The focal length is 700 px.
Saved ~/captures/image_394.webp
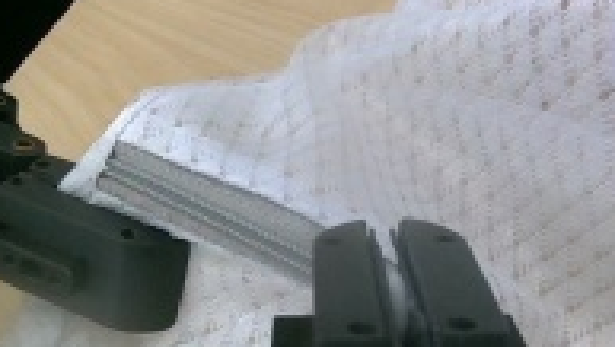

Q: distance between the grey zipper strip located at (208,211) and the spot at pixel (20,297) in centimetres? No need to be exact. 20
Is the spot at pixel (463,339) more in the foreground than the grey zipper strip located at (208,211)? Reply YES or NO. YES
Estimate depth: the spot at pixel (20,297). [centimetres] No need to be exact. 30
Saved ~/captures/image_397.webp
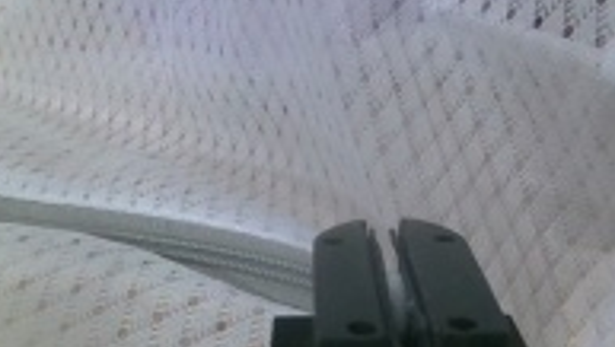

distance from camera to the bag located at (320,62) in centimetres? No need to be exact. 18
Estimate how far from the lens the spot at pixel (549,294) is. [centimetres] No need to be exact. 13
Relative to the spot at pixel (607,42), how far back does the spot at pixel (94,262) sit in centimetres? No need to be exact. 3
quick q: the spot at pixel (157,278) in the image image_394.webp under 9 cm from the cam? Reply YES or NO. NO
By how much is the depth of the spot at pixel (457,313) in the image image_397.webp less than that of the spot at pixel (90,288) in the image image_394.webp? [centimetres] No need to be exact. 6
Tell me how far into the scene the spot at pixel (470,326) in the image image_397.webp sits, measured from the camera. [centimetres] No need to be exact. 8
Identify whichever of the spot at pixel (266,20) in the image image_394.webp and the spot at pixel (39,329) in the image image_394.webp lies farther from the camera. spot at pixel (266,20) in the image image_394.webp
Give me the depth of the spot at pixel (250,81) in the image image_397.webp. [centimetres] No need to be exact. 19
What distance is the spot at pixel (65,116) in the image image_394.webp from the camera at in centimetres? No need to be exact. 36
